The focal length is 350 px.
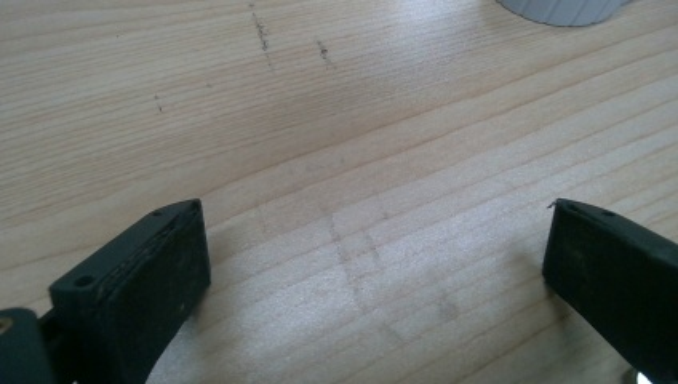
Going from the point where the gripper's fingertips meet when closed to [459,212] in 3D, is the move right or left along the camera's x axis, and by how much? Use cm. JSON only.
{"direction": "right", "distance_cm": 2.7}

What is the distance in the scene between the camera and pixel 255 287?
94 mm

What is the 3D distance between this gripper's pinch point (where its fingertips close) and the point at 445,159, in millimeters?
31

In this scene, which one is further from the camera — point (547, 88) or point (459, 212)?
point (547, 88)

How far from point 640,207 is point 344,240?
93 mm

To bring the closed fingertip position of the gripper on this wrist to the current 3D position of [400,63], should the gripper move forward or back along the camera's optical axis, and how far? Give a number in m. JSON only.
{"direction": "forward", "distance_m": 0.020}

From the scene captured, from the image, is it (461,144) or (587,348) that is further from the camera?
(461,144)

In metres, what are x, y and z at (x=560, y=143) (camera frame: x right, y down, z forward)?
(0.075, -0.017, 0.118)

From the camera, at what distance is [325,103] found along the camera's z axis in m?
0.124

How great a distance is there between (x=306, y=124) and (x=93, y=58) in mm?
88

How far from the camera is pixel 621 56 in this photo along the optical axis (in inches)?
5.44

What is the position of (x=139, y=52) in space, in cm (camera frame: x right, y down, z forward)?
(-7.8, -5.5, 13.4)

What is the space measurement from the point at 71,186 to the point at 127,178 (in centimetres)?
1.7

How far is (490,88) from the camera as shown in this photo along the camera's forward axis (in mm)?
129

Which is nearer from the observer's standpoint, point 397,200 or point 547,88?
point 397,200

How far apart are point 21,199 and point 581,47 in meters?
0.208

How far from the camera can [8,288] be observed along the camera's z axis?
3.63 inches

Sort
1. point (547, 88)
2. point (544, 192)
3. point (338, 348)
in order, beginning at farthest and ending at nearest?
1. point (547, 88)
2. point (544, 192)
3. point (338, 348)

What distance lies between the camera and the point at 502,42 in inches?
5.54

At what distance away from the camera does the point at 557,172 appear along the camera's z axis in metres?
0.112

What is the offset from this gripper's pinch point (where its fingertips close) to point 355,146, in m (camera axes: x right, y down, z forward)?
(-0.004, -0.023, 0.002)

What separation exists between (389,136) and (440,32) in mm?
59

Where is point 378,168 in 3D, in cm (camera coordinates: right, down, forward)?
(1.2, -0.8, 11.2)

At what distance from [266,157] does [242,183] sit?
1.2cm

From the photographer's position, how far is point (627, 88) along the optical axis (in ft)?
0.427

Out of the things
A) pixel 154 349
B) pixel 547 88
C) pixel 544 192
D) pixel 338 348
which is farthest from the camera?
pixel 547 88

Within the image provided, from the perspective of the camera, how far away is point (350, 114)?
0.122 metres
